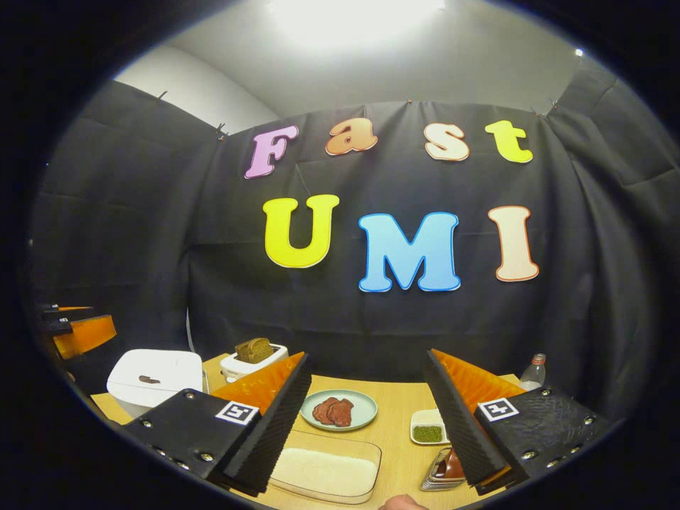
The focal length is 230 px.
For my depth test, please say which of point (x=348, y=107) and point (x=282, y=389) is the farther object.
point (x=348, y=107)

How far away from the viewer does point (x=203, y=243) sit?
0.931 m

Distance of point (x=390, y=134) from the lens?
0.835 m

